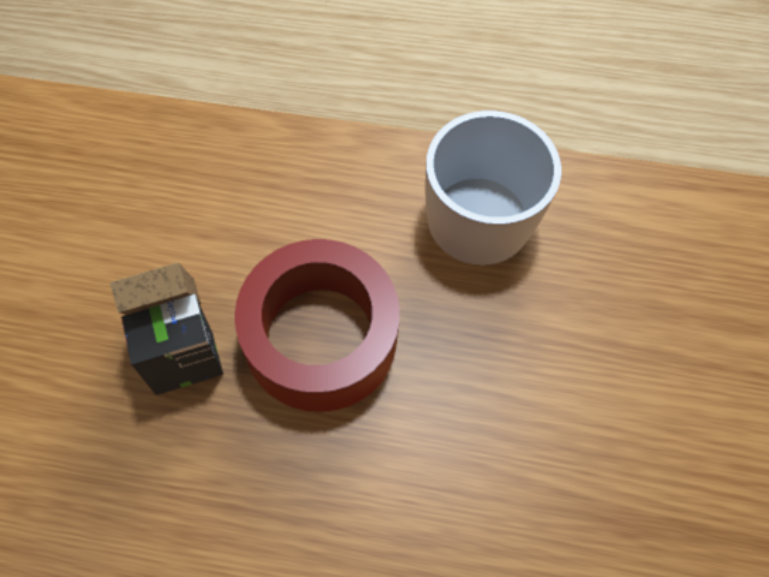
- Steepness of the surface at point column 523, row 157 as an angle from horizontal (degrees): 86°
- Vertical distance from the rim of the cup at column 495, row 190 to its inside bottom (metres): 0.074 m
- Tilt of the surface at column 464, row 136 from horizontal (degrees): 88°
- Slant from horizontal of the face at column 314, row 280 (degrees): 90°
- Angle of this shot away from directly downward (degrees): 25°
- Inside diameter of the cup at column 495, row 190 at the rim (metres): 0.084 m
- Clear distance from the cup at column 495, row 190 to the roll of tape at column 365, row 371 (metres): 0.056 m
